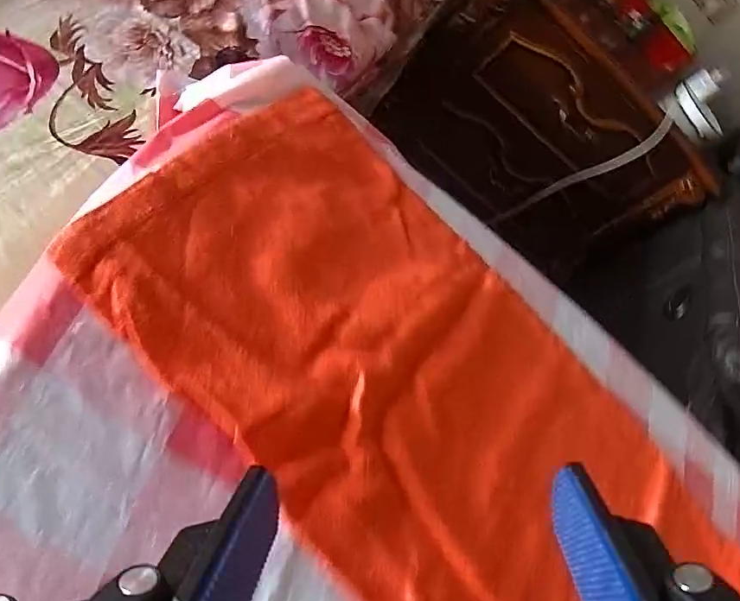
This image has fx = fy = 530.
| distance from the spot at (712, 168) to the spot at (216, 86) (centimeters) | 91.7 |
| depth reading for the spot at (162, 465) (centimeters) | 18.2 |
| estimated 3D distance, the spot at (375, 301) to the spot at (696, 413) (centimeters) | 55.6 |
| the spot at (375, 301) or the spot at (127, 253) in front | spot at (127, 253) |
